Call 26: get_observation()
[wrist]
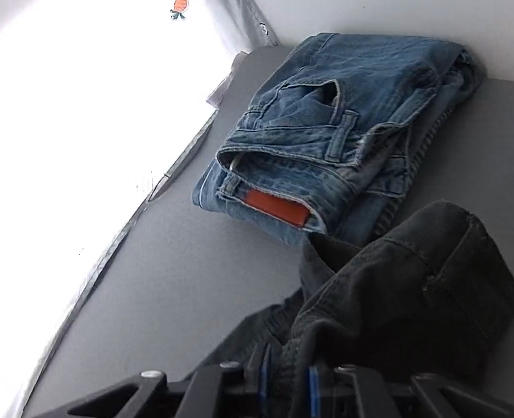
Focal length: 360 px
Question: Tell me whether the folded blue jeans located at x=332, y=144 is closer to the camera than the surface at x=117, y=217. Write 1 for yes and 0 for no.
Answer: 1

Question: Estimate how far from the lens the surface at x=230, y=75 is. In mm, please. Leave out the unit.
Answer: 655

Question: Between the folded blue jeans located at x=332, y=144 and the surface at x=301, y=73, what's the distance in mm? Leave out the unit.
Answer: 145

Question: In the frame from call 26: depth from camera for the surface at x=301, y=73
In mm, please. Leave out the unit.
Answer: 402

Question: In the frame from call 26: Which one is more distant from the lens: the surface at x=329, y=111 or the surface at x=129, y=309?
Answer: surface at x=129, y=309

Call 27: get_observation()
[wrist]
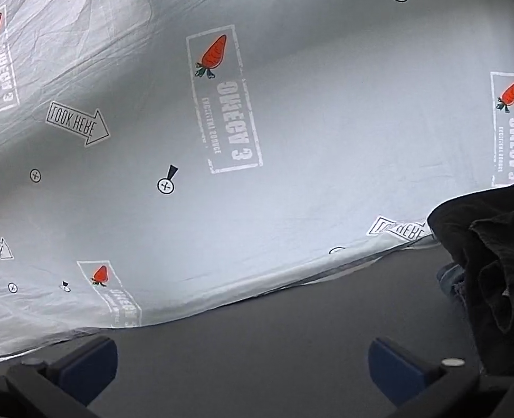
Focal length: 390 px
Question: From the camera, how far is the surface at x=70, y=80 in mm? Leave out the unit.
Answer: 650

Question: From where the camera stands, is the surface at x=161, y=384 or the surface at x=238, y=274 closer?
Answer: surface at x=161, y=384

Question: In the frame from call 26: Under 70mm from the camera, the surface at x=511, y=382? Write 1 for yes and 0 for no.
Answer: 0

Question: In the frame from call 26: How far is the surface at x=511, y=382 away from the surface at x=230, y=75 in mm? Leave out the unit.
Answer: 642

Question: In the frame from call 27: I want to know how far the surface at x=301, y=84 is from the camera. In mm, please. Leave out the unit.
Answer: 589

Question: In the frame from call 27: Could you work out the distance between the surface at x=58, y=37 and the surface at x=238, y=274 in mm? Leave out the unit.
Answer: 573

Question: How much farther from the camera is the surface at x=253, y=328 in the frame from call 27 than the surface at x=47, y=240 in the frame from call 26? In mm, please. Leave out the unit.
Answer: 216

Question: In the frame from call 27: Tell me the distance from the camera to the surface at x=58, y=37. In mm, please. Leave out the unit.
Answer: 629

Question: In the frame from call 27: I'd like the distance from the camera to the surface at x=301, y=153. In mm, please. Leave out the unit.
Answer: 630

